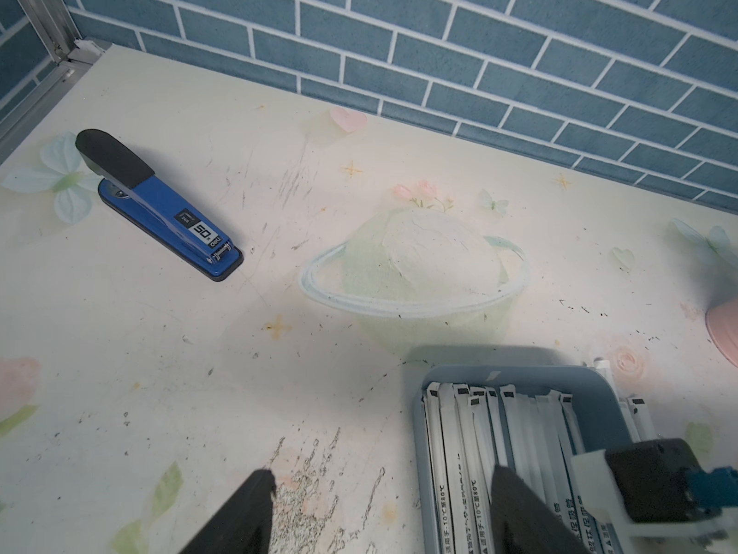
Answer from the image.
[request] How much further from the lens than the straws seen at (455, 456) is point (127, 22) (centimeters)? Answer in a sentence.
[reply] It's 21 centimetres farther away.
[request] Could you check which is nearer to the camera, point (217, 255) or point (330, 469)? Answer in a sentence.
[reply] Point (330, 469) is in front.
[request] Estimate the camera's range to point (728, 72). In centimeters, please. Answer in a sentence.
[reply] I'd estimate 40 centimetres.
[request] Tell me the distance between point (252, 190) and the straws seen at (455, 456). In centimeters, please. Tell me briefly.
[reply] Looks like 32 centimetres.
[request] Ranking point (252, 190) and point (395, 51) by distance from the camera, which comes out farther? Answer in a sentence.
[reply] It's point (395, 51).
[request] Please report the distance between the lens and point (267, 516). In centimeters, please. Answer in a sentence.
[reply] That's 8 centimetres.
[request] Please determine how far apart point (395, 51) and point (330, 469) are. In centimeters, please. Answer in a sentence.
[reply] That's roughly 47 centimetres.
[request] Find the real distance, not the image one, between point (728, 72) and point (127, 22). In centimeters, please. Answer in a sentence.
[reply] I get 80 centimetres.
